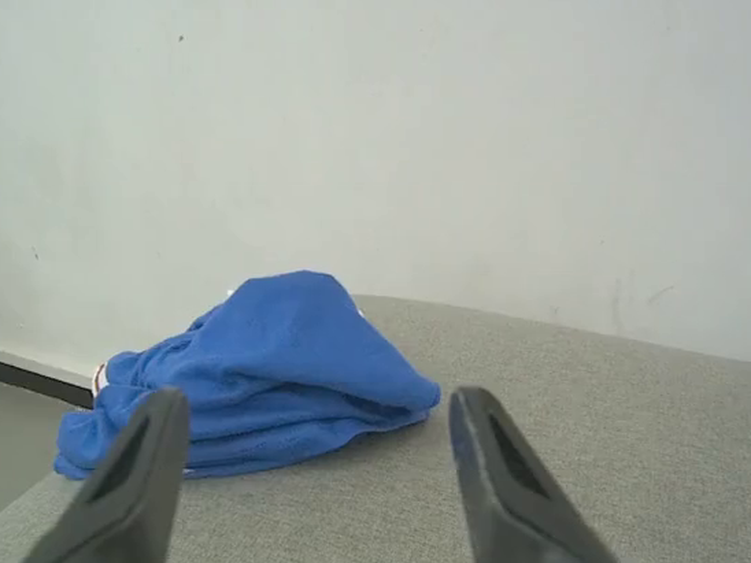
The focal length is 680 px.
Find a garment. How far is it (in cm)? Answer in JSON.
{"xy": [295, 380], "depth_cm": 35.3}
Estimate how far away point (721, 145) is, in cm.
57.8
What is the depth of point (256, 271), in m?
0.854
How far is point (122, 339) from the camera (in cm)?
102.0
